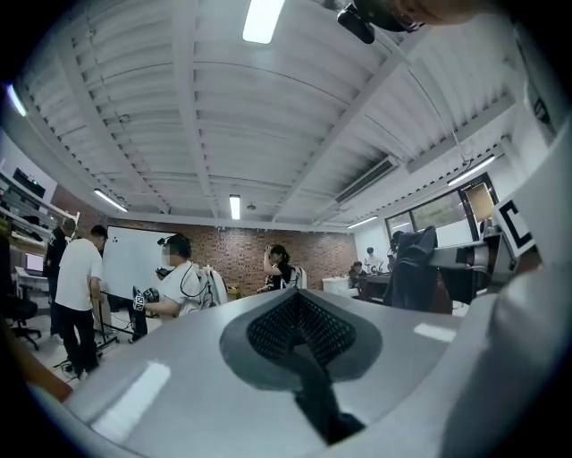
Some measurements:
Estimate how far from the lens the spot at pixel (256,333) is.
2.4 in.
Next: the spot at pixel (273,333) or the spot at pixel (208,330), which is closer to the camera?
That would be the spot at pixel (208,330).
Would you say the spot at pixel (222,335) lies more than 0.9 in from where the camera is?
Yes.
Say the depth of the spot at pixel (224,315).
Around 2.6 in.
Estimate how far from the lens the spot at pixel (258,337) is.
Somewhere near 2.4 in.
